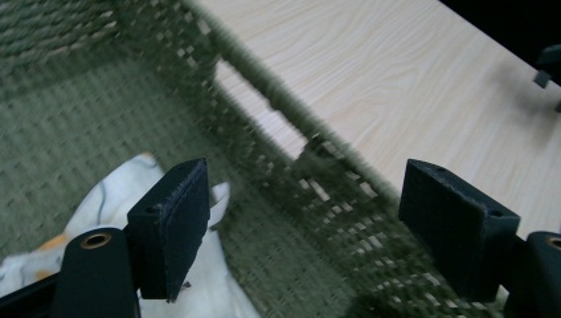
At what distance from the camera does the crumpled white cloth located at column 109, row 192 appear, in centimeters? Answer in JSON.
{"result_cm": 18.5}
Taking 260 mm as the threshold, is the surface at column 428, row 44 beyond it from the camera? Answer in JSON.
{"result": true}
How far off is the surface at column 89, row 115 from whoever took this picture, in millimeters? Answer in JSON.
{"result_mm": 243}
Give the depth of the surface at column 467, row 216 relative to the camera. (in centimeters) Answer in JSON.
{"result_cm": 7.1}
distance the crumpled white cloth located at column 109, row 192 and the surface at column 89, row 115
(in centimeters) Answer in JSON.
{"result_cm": 9.8}
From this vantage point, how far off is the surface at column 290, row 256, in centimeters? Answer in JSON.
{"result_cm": 22.7}
